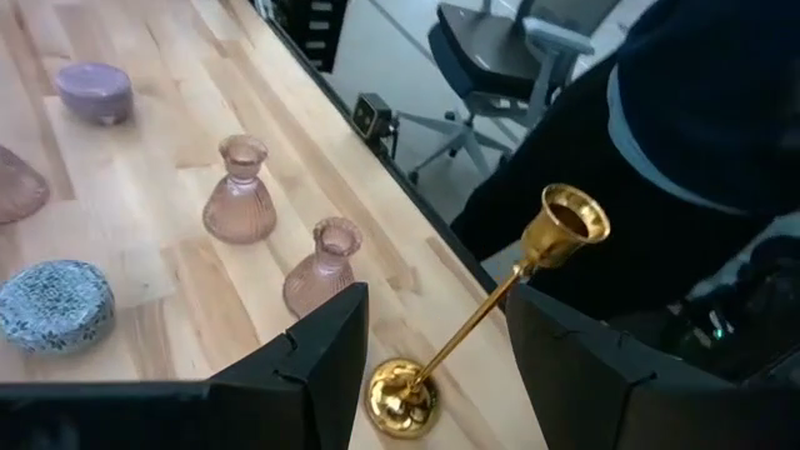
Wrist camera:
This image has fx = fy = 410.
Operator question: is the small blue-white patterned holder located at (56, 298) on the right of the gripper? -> No
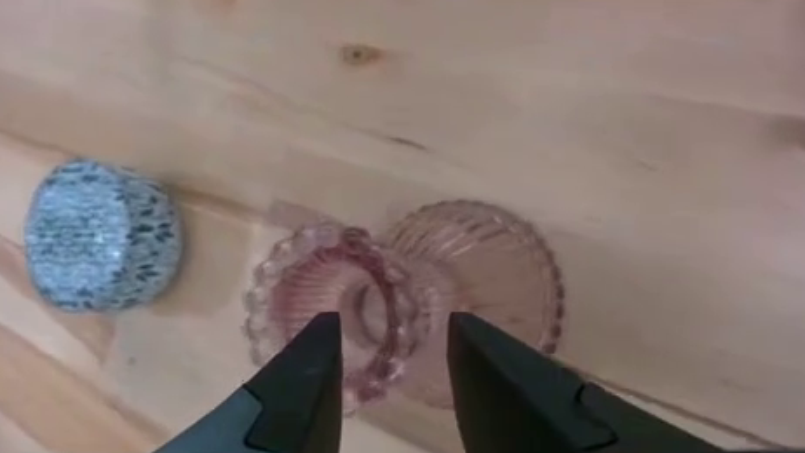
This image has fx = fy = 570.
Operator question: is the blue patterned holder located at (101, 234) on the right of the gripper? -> No
